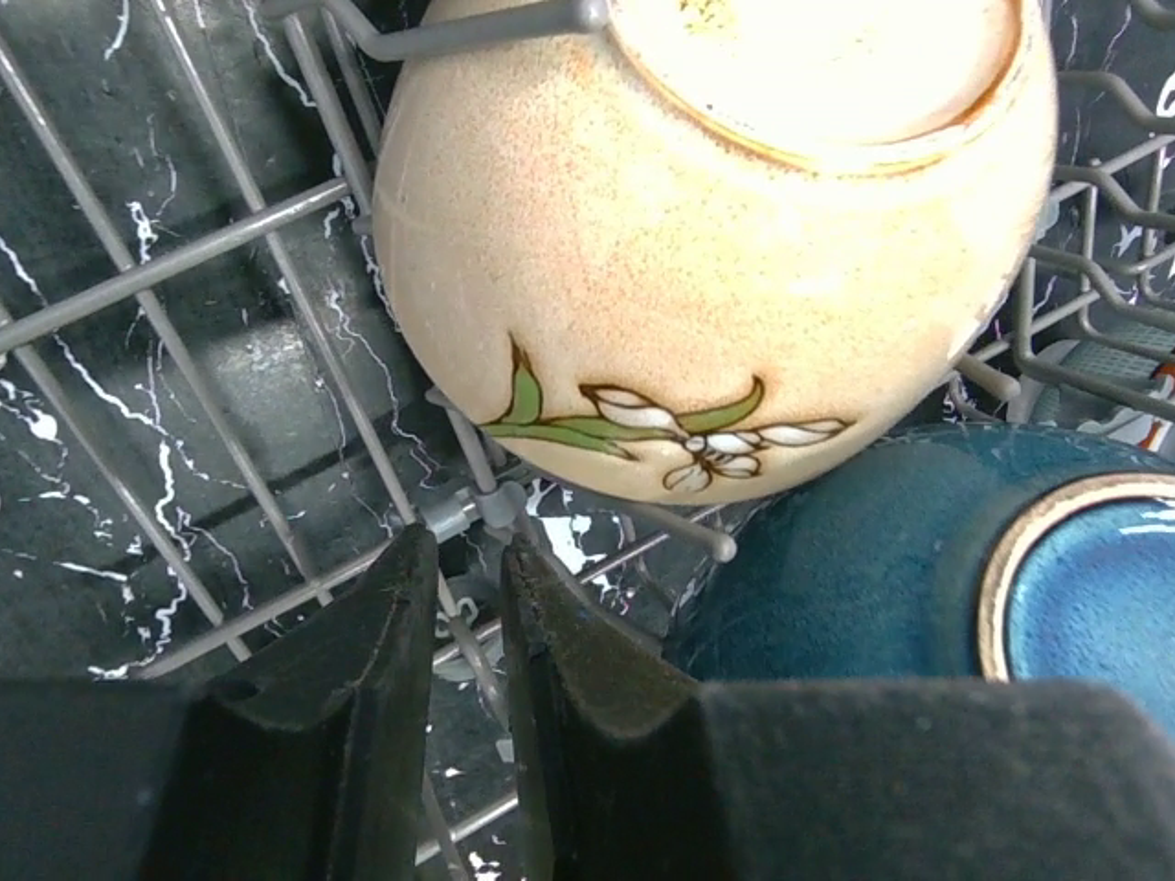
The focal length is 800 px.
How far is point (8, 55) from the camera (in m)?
0.163
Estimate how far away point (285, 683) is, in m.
0.076
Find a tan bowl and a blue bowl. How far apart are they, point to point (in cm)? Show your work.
Tan bowl: pixel (711, 197), depth: about 9.6 cm
Blue bowl: pixel (1003, 551), depth: about 11.2 cm
Offset across the image: about 6.5 cm
Depth offset = 11.2 - 9.6 = 1.6 cm
Straight-line distance = sqrt(offset across the image^2 + depth offset^2) = sqrt(6.5^2 + 1.6^2) = 6.7 cm
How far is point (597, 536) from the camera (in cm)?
28.4
